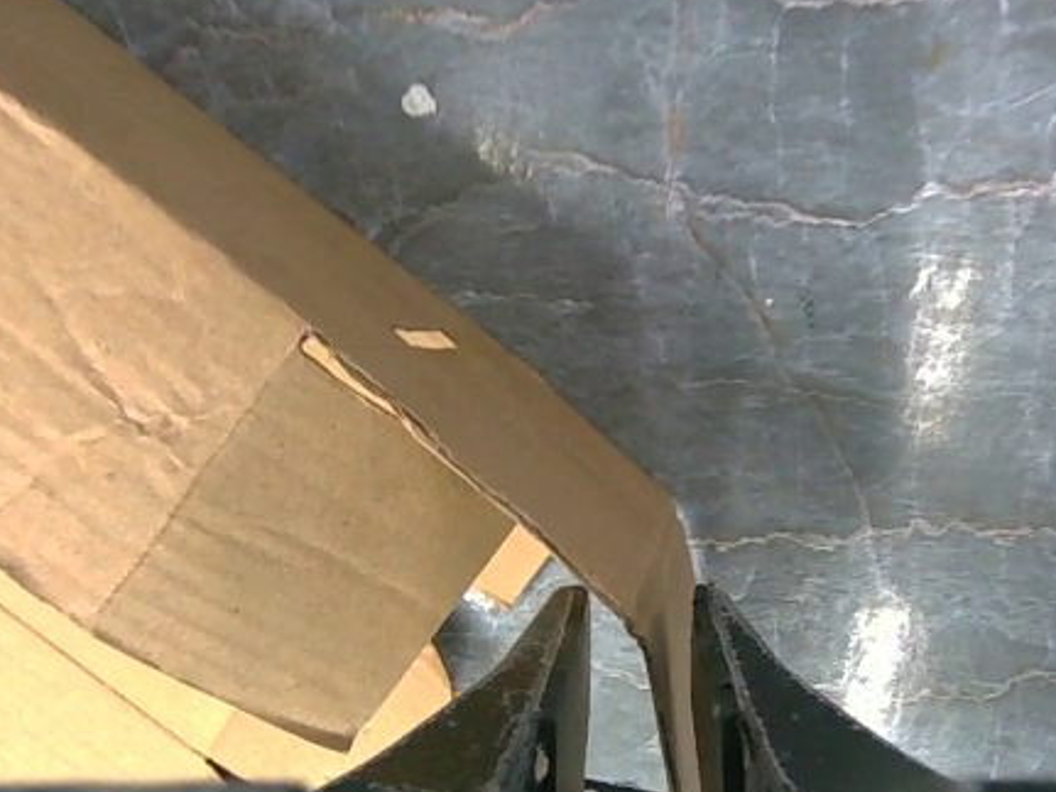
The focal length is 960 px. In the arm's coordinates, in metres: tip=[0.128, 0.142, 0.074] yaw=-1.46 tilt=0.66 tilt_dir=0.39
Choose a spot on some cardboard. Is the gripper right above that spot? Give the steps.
Cardboard: pixel (104, 285)
Going straight down, the gripper lands at: (638, 613)
Gap right in the picture ≈ -0.059 m
Gap up in the picture ≈ 0.051 m
Picture right, in the arm's axes = (cos(yaw), sin(yaw)) = (cos(-1.46), sin(-1.46)) = (0.111, -0.994)
Picture up, in the arm's axes = (-sin(yaw), cos(yaw)) = (0.994, 0.111)
Move = gap right * picture right + gap up * picture up = -0.059 * (0.111, -0.994) + 0.051 * (0.994, 0.111) = (0.044, 0.064) m
New position = tip + move = (0.128, 0.142) + (0.044, 0.064) = (0.172, 0.206) m
Length of the move = sqrt(0.044^2 + 0.064^2) = 0.078 m
Lined up (within 0.02 m)? 0.078 >= 0.02, so no
